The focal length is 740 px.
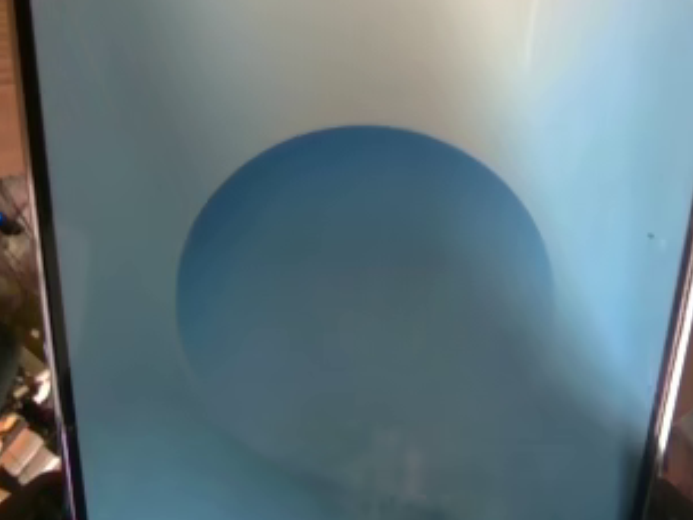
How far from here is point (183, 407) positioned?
3.31 inches

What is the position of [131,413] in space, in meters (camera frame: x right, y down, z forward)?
(-0.024, 0.017, 0.084)

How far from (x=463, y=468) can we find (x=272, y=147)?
42 mm

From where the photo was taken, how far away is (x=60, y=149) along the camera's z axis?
0.246ft

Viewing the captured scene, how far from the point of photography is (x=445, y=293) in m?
0.079

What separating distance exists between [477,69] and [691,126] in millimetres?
22

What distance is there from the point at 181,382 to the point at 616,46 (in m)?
0.057

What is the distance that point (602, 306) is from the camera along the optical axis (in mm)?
78

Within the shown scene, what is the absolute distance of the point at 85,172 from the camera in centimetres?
7.6

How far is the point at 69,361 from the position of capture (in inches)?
3.25

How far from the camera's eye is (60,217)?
0.254 feet

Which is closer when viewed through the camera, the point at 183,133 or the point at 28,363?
the point at 183,133

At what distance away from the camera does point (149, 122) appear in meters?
0.074

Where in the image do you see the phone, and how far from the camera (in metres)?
(374, 249), 0.077 metres

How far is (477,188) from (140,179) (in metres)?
0.034

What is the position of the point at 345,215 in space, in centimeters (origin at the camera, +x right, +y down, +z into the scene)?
(0.0, -0.5, 7.6)

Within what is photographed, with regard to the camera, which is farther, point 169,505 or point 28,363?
point 28,363
